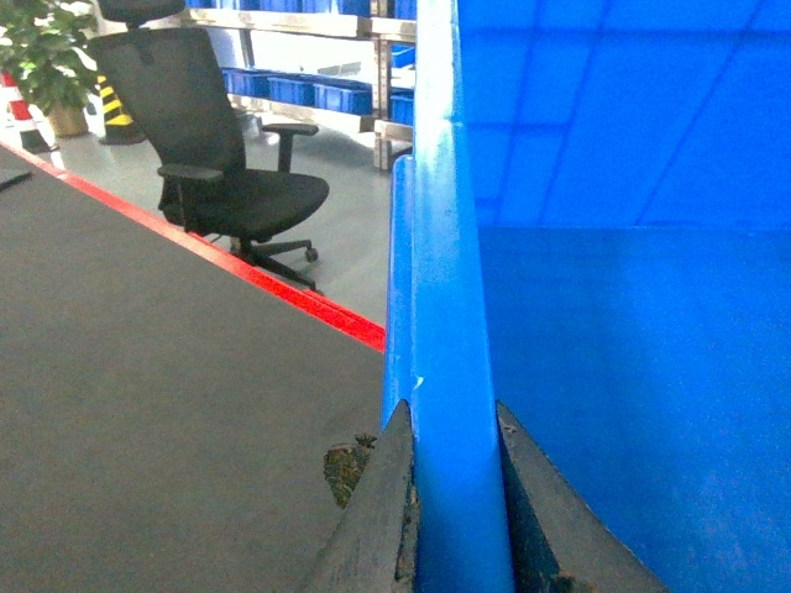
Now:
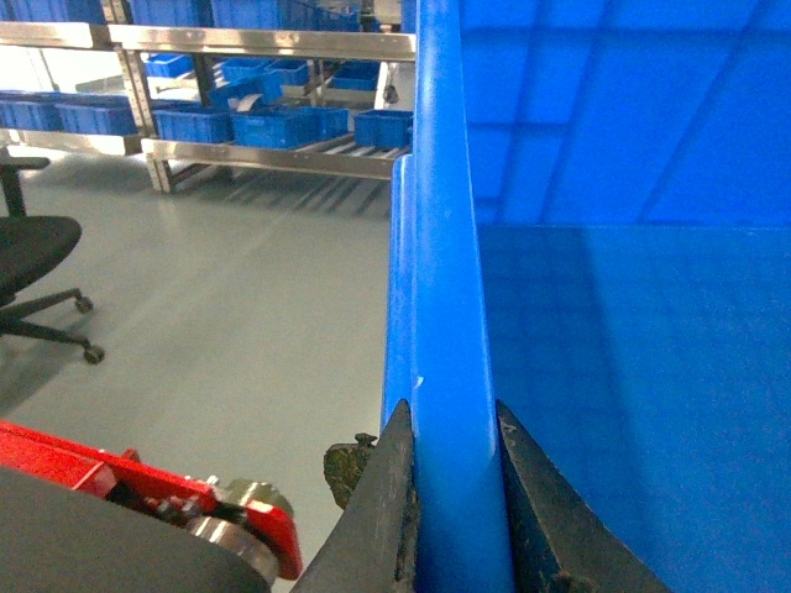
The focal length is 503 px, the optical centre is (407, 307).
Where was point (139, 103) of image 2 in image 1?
[380, 87]
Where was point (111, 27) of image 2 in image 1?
[374, 20]
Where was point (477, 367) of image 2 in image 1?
moved
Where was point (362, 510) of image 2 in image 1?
on the gripper
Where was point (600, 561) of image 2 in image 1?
on the gripper
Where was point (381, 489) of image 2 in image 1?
on the gripper
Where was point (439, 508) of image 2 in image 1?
on the gripper
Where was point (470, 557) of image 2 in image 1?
on the gripper
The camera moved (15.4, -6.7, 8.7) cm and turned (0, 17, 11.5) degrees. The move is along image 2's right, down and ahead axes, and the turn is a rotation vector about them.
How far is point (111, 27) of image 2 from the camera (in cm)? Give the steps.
Match in image 1: (374, 20)
Lens distortion: small
Corrected for the turn = (374, 20) rotated by (0, -17, -11.5) degrees = (154, 25)
Shift in x = 154 - 111 = 43 px
Pixels from centre = 154 - 407 = -253 px
Depth = (focal length * move right - pixels from centre * move ahead) / shift = (503 * 15.4 - (-253) * 8.7) / 43 = (7746.2 - (-2201.1)) / 43 = 9947.3 / 43 = 231.3 cm
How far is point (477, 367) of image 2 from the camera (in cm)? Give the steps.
Match in image 1: it moved, so can't triangulate
Depth ~ 9.6 cm
